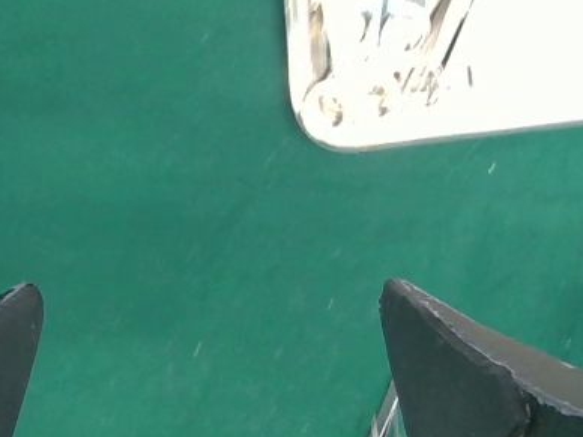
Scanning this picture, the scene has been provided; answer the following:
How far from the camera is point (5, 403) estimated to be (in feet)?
0.396

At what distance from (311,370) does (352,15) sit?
0.203 meters

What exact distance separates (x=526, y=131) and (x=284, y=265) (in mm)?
170

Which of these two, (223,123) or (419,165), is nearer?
(223,123)

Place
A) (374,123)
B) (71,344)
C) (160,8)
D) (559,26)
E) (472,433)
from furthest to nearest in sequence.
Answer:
(559,26), (374,123), (71,344), (160,8), (472,433)

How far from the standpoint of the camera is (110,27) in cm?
27.4

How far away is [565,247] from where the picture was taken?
394mm

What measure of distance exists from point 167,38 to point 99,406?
0.199 m

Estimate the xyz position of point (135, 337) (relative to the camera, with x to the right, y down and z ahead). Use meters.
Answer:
(-0.084, 0.064, 0.312)

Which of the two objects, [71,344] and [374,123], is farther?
[374,123]

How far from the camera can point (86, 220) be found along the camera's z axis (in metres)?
0.290

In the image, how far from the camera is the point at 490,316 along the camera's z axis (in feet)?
1.267

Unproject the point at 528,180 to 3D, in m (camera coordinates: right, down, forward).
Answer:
(0.146, -0.024, 0.373)

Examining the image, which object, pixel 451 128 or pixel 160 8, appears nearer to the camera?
pixel 160 8

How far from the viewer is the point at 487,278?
14.93 inches

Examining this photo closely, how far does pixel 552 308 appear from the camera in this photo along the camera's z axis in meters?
0.401

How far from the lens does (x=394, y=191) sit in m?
0.344

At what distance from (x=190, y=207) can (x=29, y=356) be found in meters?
0.175

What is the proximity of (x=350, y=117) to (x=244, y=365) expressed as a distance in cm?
15.2

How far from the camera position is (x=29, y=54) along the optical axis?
10.43 inches

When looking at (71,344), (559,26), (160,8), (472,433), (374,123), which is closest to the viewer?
(472,433)

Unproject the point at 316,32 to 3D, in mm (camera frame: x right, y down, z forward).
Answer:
(13, -98, 307)

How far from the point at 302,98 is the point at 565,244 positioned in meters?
0.206
